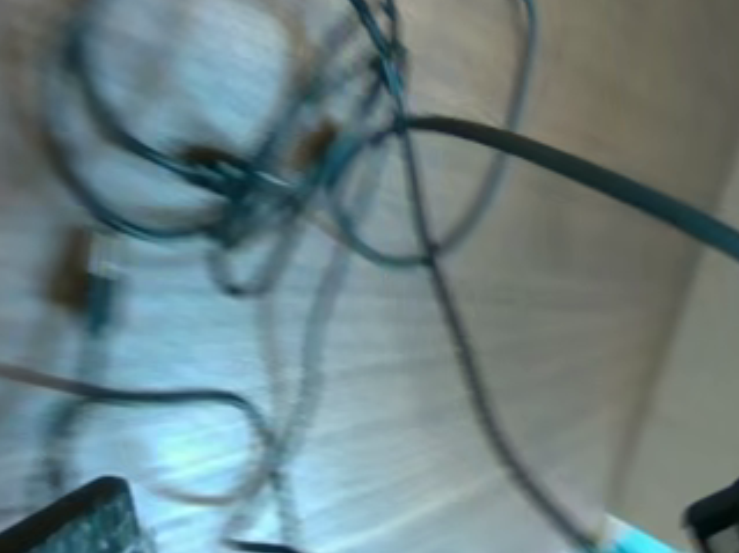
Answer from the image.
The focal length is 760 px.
1. As seen in the photo, which lies farther from the camera: point (x=318, y=424) or point (x=123, y=156)?
point (x=318, y=424)
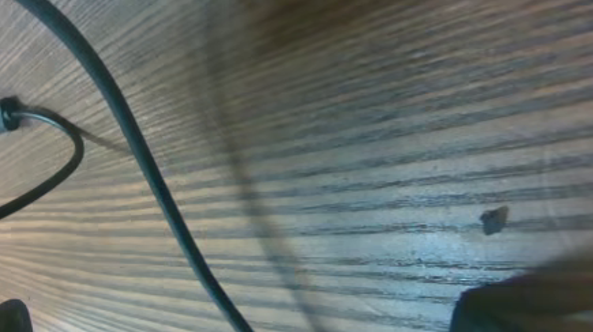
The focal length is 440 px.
2. As seen in the photo, which lies farther from the camera: point (x=32, y=151) or point (x=285, y=135)?
point (x=32, y=151)
